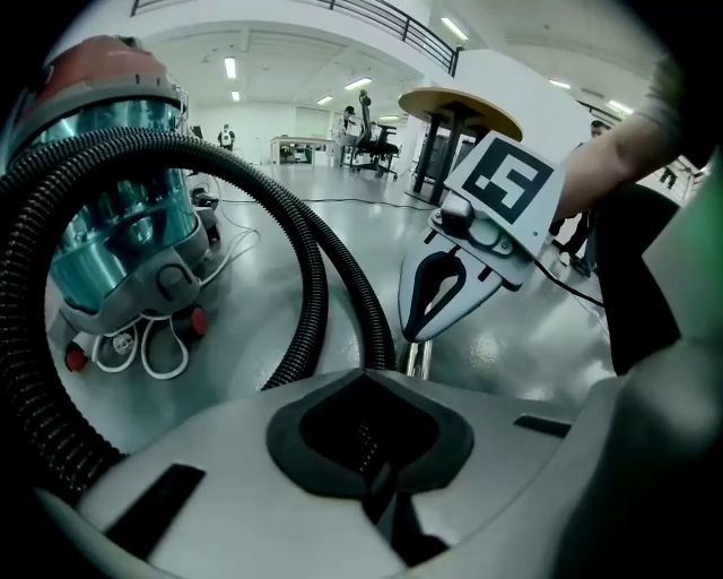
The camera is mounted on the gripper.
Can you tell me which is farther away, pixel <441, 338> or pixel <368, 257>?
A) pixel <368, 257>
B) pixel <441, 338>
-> A
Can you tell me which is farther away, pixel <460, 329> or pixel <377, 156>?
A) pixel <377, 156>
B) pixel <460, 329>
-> A
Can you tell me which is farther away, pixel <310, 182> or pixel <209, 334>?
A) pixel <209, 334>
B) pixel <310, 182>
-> B
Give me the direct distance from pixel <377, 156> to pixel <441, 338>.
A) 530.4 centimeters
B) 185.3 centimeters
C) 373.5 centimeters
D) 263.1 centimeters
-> D
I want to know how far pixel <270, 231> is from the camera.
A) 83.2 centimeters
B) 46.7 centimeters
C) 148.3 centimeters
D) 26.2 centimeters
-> B
